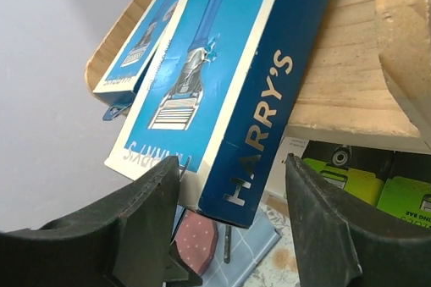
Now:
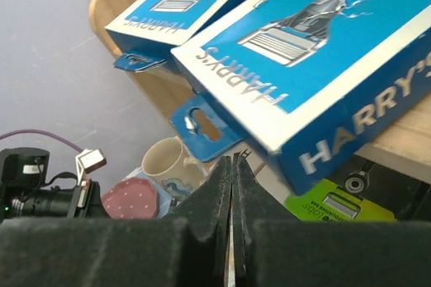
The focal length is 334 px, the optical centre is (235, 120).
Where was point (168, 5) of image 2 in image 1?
[130, 59]
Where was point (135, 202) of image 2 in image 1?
[196, 232]
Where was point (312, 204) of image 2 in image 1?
hidden
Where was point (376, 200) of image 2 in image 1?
[359, 166]
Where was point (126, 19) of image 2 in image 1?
[105, 80]
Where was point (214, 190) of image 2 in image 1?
on the gripper
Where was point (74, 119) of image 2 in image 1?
hidden
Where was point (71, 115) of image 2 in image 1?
hidden
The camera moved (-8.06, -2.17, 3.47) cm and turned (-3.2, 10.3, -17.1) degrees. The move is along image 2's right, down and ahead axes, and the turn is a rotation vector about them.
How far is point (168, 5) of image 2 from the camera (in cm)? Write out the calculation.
Match in image 1: (130, 59)
Lens distortion: small
With the camera's turn undone = (130, 59) rotated by (3.2, -10.3, 17.1) degrees = (86, -6)
Shift in x = 86 - 168 = -82 px
Pixels from centre = 86 - 235 = -149 px
Depth = (focal length * move right - pixels from centre * move ahead) / shift = (334 * (-8.06) - (-149) * 3.47) / (-82) = (-2692.04 - (-517.03)) / (-82) = -2175.01 / (-82) = 26.5 cm
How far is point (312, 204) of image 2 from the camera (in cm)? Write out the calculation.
Match in image 1: hidden, so can't triangulate
Depth by eye ≈ 31.7 cm
